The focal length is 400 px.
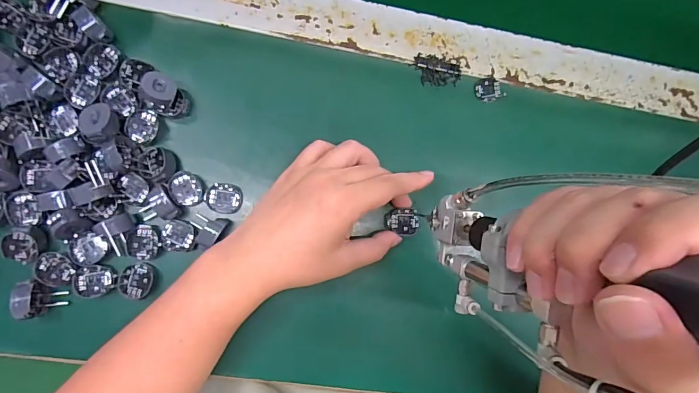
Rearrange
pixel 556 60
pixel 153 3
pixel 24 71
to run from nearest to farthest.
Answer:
1. pixel 24 71
2. pixel 153 3
3. pixel 556 60

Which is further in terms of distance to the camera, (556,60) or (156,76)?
(556,60)

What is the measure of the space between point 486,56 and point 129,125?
0.321m

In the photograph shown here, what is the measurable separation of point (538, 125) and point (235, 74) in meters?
0.286

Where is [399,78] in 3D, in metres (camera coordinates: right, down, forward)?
(0.045, -0.108, 0.362)

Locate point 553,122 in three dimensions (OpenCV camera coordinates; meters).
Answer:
(0.197, -0.071, 0.381)

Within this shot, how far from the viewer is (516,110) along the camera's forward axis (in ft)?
1.227

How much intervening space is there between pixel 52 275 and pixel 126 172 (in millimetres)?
98

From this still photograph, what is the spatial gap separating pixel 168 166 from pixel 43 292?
14.0 cm

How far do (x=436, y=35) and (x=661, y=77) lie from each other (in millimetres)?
230

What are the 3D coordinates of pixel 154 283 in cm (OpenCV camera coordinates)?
(-16.1, 7.2, 32.7)

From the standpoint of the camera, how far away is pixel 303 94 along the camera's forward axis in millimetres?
352

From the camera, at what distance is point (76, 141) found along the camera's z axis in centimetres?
31.0

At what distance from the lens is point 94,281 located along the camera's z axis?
1.037ft

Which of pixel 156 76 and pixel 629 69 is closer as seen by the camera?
pixel 156 76

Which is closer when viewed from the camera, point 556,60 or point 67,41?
point 67,41

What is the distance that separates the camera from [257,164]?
0.345 metres

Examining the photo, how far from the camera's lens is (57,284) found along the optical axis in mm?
311

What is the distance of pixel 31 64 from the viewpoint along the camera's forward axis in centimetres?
30.7

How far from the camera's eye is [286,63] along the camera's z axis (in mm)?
350

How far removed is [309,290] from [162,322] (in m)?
0.116

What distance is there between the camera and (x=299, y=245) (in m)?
0.280

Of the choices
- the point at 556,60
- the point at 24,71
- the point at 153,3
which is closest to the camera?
the point at 24,71
